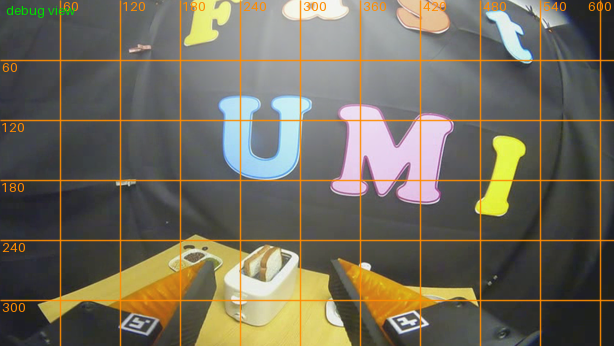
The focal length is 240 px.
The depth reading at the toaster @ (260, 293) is 43 cm.
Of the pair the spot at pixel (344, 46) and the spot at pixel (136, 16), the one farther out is the spot at pixel (136, 16).
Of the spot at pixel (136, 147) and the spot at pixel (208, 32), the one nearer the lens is the spot at pixel (208, 32).
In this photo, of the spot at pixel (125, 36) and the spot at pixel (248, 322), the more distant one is the spot at pixel (125, 36).
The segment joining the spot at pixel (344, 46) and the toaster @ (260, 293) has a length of 77 cm.
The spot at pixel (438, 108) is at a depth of 59 cm.
